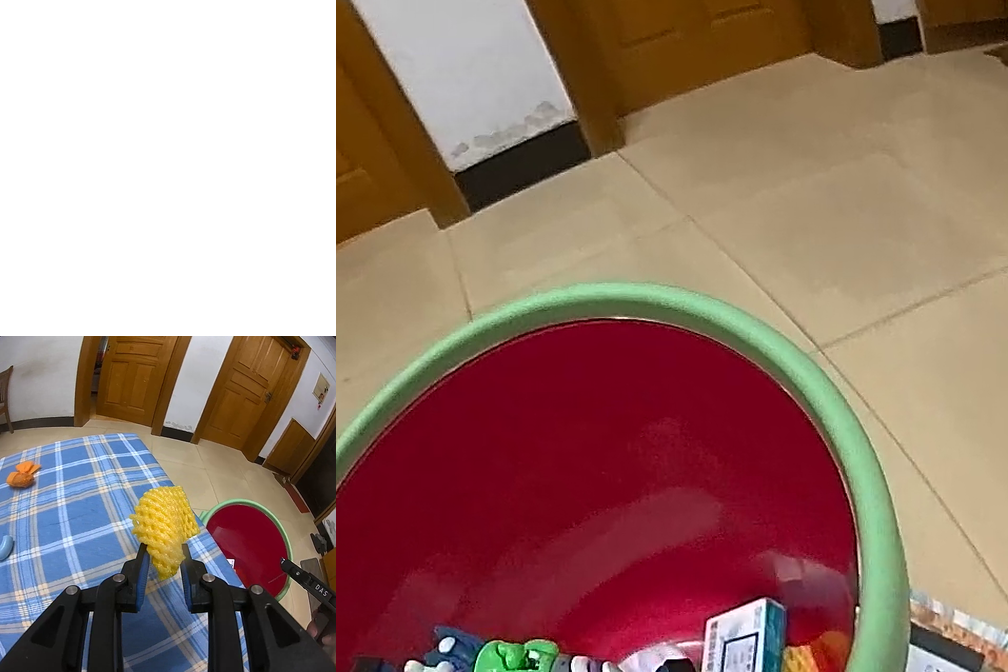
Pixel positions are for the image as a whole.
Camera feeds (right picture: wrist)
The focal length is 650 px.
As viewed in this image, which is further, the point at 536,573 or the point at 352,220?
the point at 352,220

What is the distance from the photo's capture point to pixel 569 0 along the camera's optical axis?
1.545 metres

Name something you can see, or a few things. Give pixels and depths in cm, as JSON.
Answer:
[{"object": "bin", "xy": [545, 480], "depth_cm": 30.5}, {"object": "small box", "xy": [743, 648], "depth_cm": 33.6}]

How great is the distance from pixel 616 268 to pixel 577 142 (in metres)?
0.572

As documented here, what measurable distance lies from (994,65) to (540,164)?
4.804 feet

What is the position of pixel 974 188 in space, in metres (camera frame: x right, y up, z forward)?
(0.646, 0.342, 1.260)

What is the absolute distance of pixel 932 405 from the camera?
863mm

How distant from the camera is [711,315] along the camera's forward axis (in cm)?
22.5

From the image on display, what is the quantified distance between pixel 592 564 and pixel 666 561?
43 millimetres

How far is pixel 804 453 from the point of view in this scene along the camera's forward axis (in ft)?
0.706

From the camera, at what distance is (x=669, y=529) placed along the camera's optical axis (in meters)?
0.336

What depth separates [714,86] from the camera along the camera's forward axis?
6.446ft

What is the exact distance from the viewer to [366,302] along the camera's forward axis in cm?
149.3

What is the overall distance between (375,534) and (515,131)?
1.516 meters

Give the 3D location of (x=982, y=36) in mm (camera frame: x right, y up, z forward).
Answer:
(1125, 1107, 1937)

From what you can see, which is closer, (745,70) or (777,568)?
(777,568)

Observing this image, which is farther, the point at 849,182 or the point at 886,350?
the point at 849,182

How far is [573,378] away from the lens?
276 millimetres
